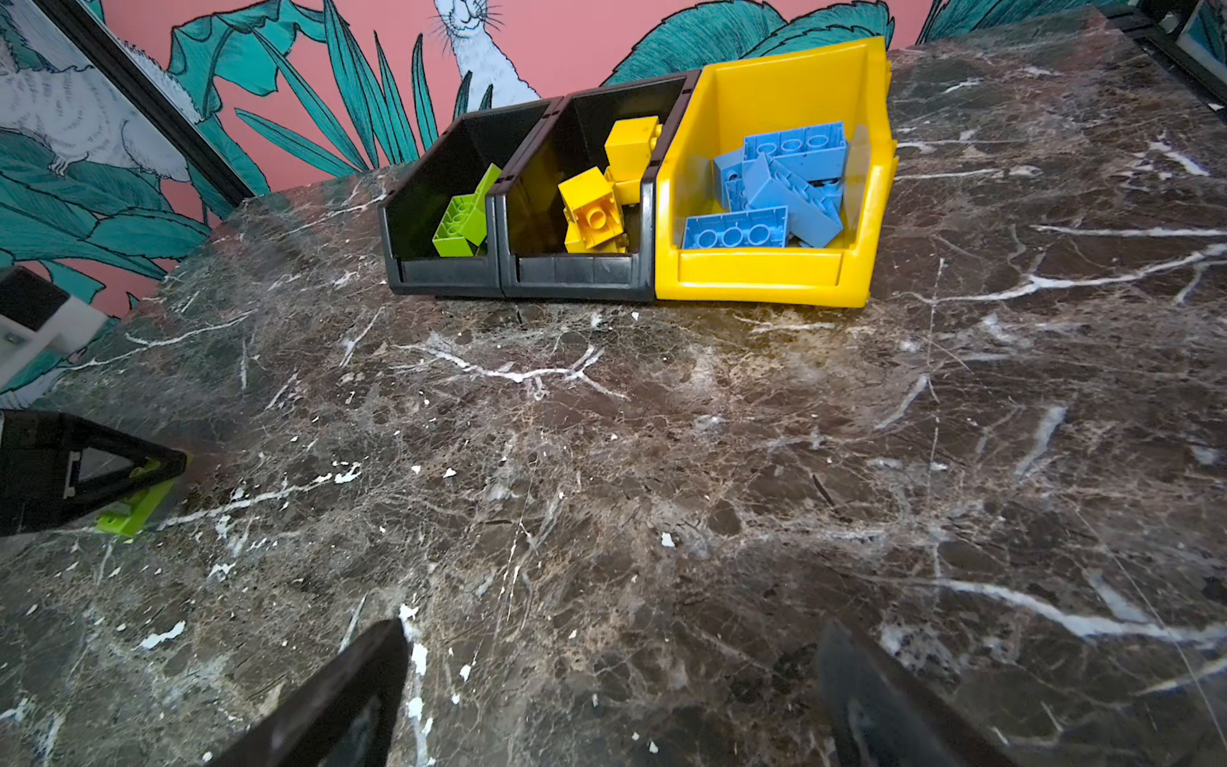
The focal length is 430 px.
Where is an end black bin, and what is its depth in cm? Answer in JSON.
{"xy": [539, 270], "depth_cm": 30.8}
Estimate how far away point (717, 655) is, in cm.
18.4
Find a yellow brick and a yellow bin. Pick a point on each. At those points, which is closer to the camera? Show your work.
Yellow brick: at (632, 137), depth ≈ 34.6 cm
Yellow bin: at (828, 84), depth ≈ 30.1 cm
Comparison: 30.1 < 34.6
Closer to the camera: yellow bin
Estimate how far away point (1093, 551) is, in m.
0.169
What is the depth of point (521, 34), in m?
0.510
